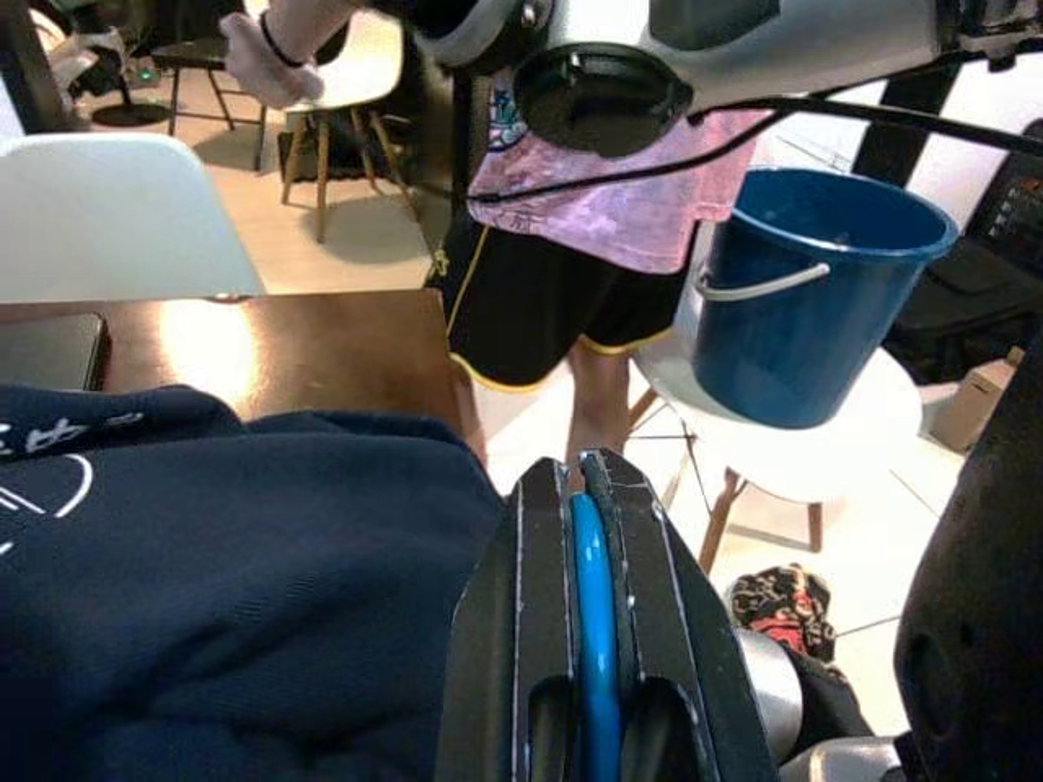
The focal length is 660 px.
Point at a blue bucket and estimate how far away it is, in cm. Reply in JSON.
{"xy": [820, 256], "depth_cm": 75.3}
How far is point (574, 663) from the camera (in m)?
0.07
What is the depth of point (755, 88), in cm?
28.6
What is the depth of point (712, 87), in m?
0.29
